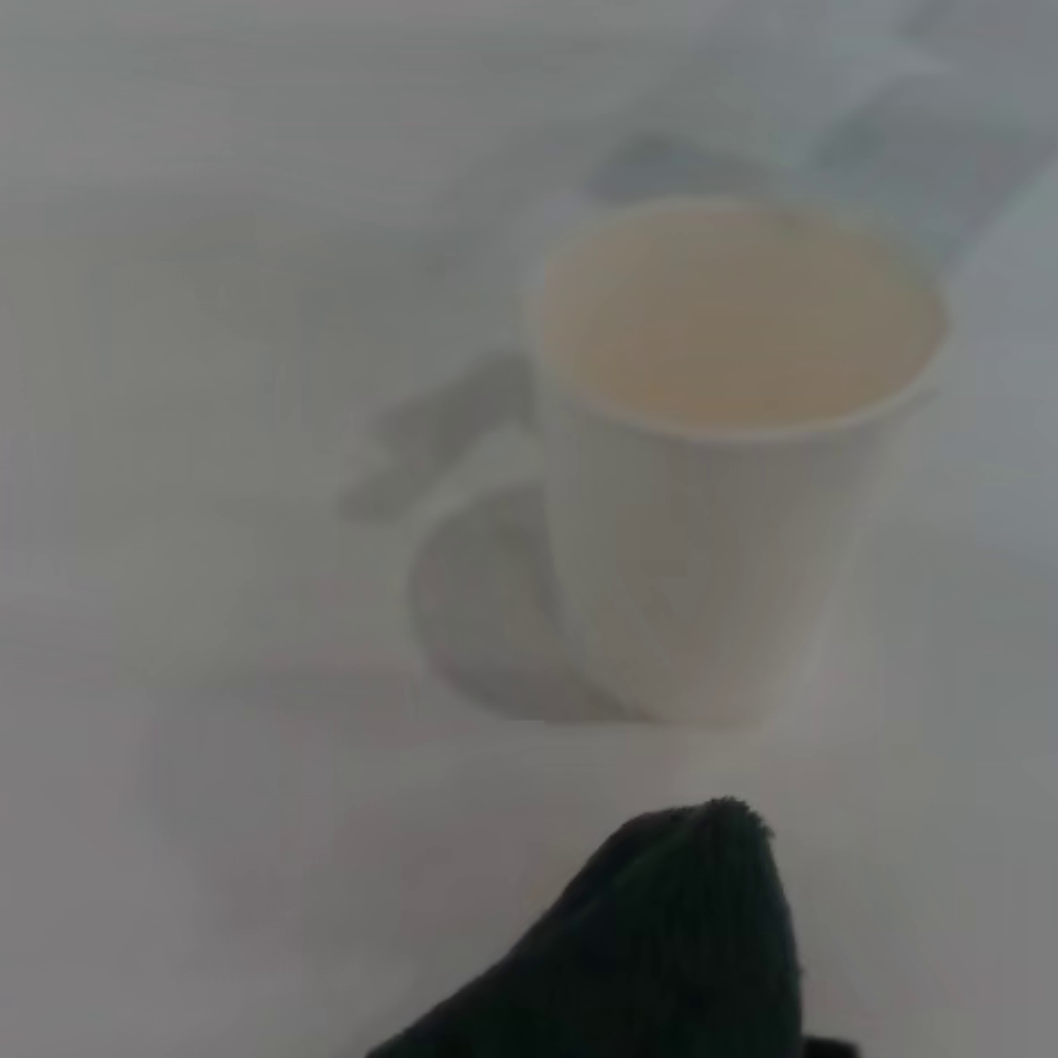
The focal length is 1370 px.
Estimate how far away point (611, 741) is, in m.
0.27
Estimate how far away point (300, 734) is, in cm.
27.2
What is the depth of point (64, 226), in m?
0.42
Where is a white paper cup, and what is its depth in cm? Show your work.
Pixel: (732, 350)
Opposite edges: (583, 669), (790, 207)
Span in pixels = sqrt((790 - 583)^2 + (669 - 207)^2) = 506 px
True span ≈ 9.6 cm
Depth = focal length * true span / span in pixels = 1370 * 9.6 / 506 = 26.0 cm
